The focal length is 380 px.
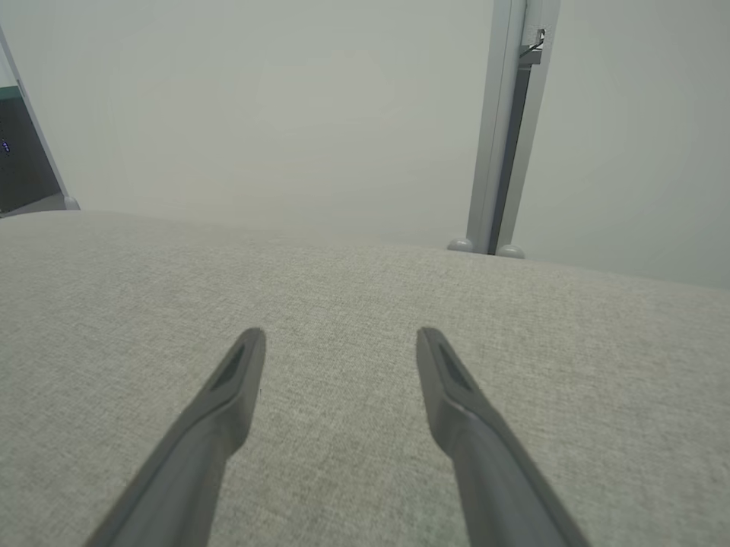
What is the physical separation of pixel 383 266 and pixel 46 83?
942 mm

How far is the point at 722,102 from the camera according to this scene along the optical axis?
423mm

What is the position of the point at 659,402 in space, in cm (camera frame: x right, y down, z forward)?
(10.5, 4.6, 13.8)

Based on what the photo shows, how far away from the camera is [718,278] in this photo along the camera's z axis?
491 mm

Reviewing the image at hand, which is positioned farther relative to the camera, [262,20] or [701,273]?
[262,20]

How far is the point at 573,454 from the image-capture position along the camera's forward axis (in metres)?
0.116

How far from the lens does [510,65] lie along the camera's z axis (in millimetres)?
485

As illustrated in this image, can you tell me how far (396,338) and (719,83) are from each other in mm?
487

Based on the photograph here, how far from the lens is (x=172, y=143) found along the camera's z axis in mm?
714

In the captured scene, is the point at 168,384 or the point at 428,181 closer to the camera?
the point at 168,384

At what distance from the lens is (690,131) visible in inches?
17.51

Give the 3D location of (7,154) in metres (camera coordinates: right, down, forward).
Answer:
(-1.640, -0.557, 1.605)

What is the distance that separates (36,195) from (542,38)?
2.246 m

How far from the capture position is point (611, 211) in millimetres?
508

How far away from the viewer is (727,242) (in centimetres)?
47.4

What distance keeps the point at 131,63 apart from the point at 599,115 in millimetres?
741

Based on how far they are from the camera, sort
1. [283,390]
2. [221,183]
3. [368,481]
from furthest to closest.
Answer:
[221,183]
[283,390]
[368,481]

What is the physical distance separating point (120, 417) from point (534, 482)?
0.134 metres

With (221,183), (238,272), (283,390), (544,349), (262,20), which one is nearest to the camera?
(283,390)

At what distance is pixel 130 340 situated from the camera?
0.547 ft

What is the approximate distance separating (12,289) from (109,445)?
0.585ft

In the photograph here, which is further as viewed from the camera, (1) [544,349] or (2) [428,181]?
(2) [428,181]

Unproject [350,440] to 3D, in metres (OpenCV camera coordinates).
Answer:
(-0.005, 0.055, 0.119)
